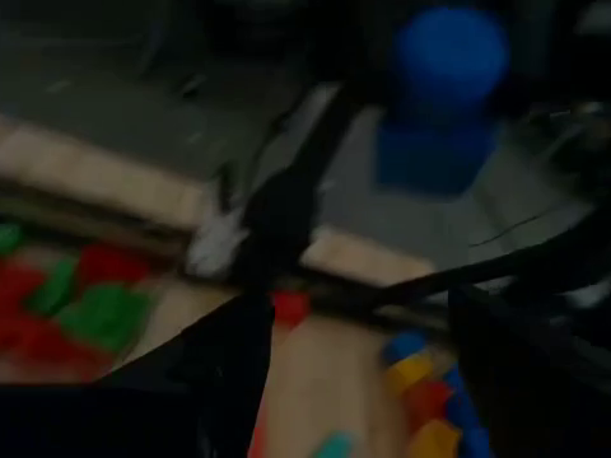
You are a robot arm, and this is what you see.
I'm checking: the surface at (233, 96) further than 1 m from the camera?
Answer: yep
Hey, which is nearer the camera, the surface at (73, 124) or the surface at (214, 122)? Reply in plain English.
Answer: Measured from the camera, the closer of the surface at (73, 124) and the surface at (214, 122) is the surface at (73, 124).
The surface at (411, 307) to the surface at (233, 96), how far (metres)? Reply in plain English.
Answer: Measured in 3D, the distance from the surface at (411, 307) to the surface at (233, 96) is 2.37 m.
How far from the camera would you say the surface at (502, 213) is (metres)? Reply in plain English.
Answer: The distance from the camera to the surface at (502, 213) is 3.08 m.
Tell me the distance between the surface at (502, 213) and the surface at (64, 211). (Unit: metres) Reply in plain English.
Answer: Measured point to point, the surface at (502, 213) and the surface at (64, 211) are 3.14 m apart.
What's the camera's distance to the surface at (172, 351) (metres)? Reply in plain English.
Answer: From where the picture was taken, the surface at (172, 351) is about 0.07 m away.
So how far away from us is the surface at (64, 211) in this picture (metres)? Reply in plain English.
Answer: The estimated depth of the surface at (64, 211) from the camera is 0.51 m.
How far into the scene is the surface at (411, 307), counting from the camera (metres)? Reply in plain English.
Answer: Looking through the camera, the surface at (411, 307) is about 0.66 m away.
